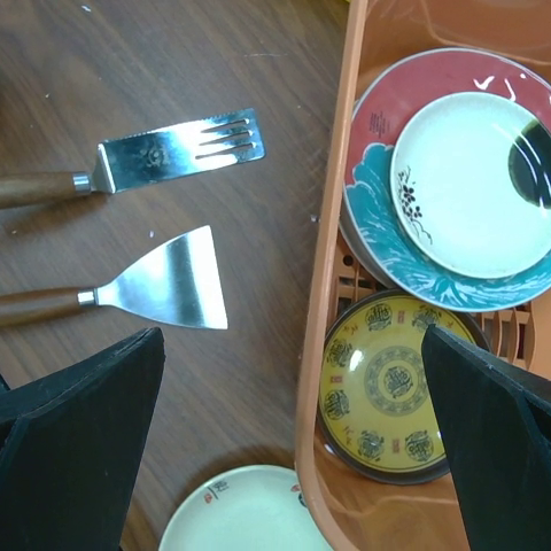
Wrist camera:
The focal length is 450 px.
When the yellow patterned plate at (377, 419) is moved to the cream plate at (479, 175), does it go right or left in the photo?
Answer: right
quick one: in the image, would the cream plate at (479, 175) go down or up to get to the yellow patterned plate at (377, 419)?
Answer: down
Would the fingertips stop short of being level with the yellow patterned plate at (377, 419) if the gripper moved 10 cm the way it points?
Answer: nope
